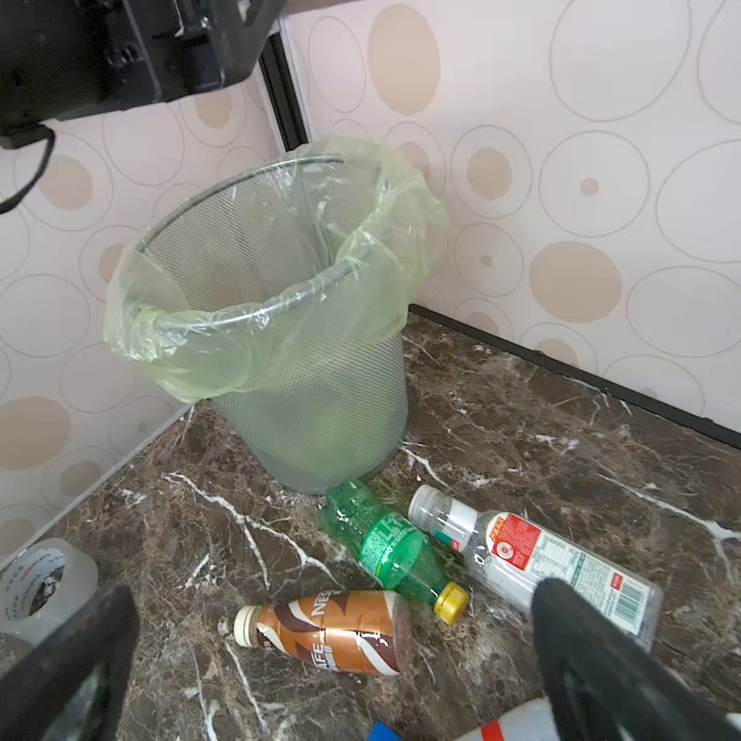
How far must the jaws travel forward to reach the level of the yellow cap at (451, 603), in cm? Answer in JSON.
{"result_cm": 17.2}
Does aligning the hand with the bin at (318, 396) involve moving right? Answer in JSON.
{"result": false}
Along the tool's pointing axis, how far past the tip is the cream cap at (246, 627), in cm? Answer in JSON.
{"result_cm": 18.7}
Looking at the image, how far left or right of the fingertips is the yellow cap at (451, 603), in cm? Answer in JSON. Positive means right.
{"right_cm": 10.1}
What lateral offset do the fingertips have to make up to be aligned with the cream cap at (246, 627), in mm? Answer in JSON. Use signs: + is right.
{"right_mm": -83}
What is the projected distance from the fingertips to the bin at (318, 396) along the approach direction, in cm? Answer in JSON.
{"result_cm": 27.2}
